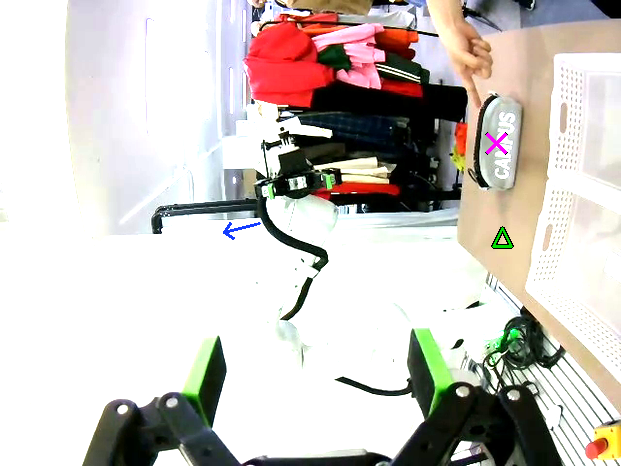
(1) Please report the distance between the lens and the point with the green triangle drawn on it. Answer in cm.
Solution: About 75 cm
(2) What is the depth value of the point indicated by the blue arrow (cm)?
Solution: About 213 cm
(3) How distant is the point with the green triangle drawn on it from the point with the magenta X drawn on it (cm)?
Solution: About 23 cm
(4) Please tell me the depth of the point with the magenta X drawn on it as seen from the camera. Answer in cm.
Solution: About 66 cm
